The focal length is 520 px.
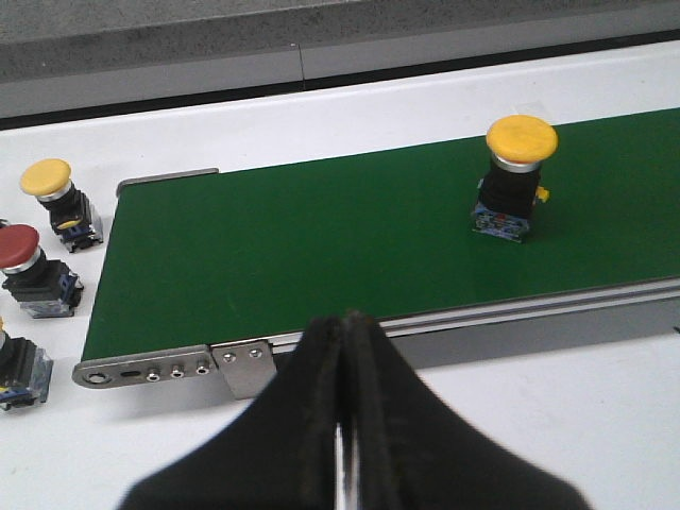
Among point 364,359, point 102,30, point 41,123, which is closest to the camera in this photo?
point 364,359

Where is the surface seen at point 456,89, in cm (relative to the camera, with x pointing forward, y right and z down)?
(56.3, 12.4, -15.3)

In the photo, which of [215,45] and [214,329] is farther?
[215,45]

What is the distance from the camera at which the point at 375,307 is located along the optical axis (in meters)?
0.311

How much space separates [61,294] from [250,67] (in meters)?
0.298

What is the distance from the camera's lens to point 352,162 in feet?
1.305

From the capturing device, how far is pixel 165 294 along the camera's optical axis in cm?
33.0

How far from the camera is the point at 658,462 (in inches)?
12.11

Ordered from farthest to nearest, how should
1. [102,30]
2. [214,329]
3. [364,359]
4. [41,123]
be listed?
[41,123], [102,30], [214,329], [364,359]

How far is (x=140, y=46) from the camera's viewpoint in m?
0.518

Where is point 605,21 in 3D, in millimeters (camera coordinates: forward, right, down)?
(569, 286, -227)

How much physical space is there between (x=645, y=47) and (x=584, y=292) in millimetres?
418

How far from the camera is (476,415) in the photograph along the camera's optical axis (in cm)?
33.4

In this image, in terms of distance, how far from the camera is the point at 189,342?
1.005 feet

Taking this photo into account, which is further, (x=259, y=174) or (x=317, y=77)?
(x=317, y=77)

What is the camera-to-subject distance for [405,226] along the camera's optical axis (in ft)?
1.151

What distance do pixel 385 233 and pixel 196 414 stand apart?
0.175 metres

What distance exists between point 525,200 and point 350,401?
252 millimetres

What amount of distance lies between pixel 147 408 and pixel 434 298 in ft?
0.679

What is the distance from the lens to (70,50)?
0.514m

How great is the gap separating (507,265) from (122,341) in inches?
9.31

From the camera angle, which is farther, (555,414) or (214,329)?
(555,414)

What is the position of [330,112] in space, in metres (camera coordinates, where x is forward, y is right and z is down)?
(0.552, -0.011, -0.126)
